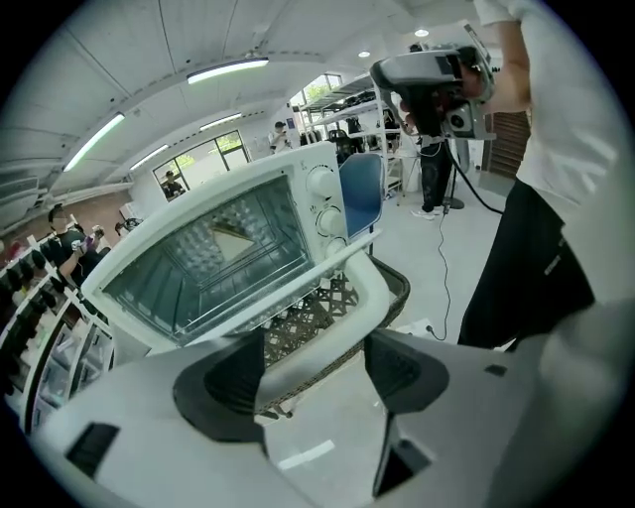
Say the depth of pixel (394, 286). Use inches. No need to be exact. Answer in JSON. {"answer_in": 12}
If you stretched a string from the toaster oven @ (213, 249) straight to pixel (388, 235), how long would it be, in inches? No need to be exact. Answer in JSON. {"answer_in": 61}
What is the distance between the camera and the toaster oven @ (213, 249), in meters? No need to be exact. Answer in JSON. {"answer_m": 0.37}
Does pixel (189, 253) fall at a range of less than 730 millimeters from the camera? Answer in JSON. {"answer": true}
